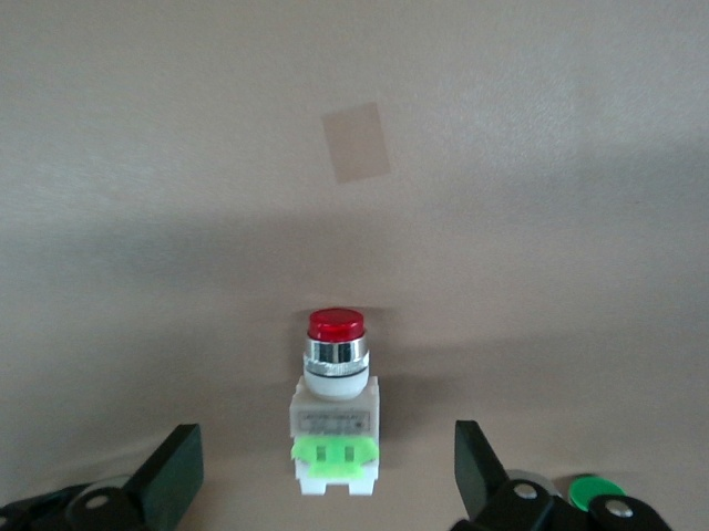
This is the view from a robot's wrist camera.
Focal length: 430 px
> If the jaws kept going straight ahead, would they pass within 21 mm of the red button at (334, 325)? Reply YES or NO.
NO
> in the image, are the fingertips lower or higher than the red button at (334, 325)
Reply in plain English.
In the image, the fingertips appear lower than the red button at (334, 325).
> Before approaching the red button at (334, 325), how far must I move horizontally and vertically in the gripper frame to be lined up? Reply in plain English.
The alignment correction needed for the red button at (334, 325) in the gripper's frame is 0.1 cm right and 4.0 cm up.
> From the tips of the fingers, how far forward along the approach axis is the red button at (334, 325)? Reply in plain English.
Along where the gripper points, the separation between its tips and the red button at (334, 325) is 0.7 cm.
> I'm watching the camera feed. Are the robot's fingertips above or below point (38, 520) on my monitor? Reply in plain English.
In the image, the robot's fingertips are above point (38, 520).
